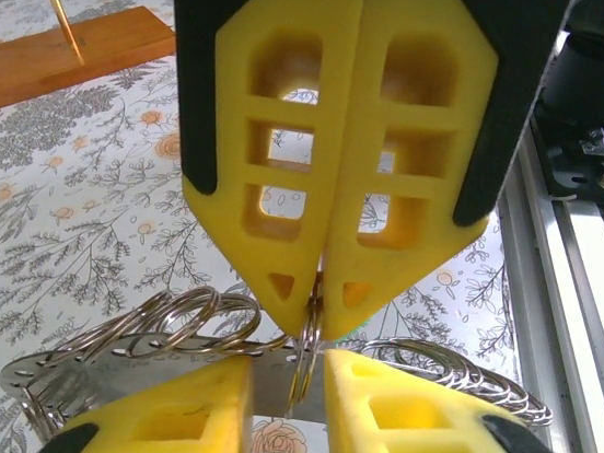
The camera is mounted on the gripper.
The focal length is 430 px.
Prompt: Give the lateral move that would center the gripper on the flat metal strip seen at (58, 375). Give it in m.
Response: 0.051 meters to the left, more or less.

